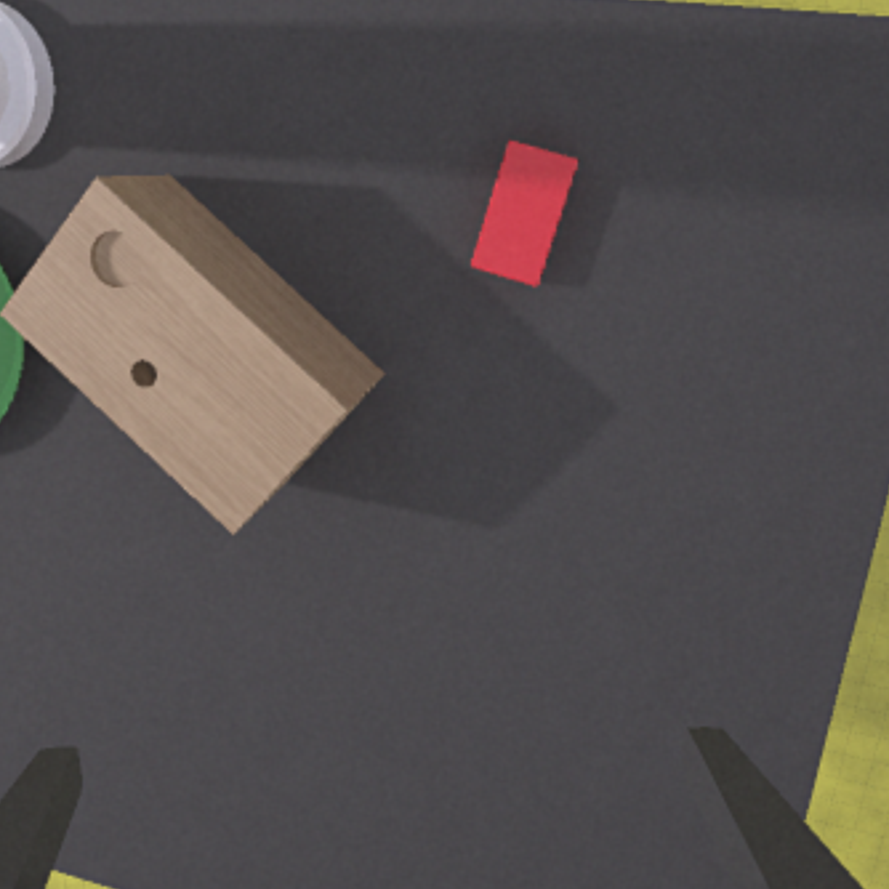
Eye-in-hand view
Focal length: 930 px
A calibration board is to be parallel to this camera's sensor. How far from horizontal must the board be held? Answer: ~19 degrees.
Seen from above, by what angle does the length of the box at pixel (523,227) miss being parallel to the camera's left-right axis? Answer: ~73 degrees.
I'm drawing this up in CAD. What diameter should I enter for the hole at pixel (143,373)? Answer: ~1.3 centimeters.
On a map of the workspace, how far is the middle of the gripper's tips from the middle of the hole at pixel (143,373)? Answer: ~18.1 centimeters.
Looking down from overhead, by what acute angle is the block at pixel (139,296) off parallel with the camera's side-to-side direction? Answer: ~42 degrees.
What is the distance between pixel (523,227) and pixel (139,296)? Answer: ~18.2 centimeters.
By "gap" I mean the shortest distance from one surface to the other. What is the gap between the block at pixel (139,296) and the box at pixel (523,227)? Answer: ~7.4 centimeters.
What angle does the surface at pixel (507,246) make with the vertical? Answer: ~90 degrees.
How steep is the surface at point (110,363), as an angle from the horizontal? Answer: ~0 degrees.
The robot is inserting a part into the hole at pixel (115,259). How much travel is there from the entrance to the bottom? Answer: ~0.5 centimeters.
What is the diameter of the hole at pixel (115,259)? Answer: ~2.6 centimeters.
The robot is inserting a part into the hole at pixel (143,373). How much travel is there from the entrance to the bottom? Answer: ~1.6 centimeters.
